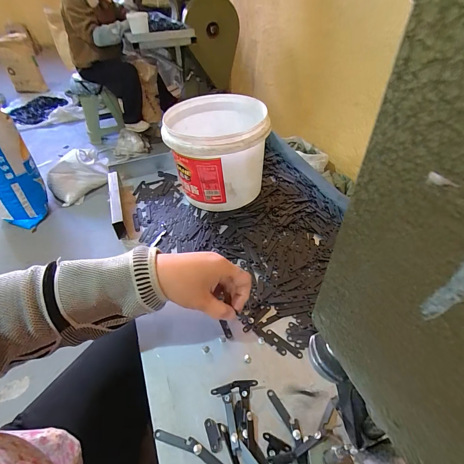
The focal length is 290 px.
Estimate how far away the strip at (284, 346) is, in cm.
36.2
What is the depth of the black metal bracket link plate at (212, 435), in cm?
29.3
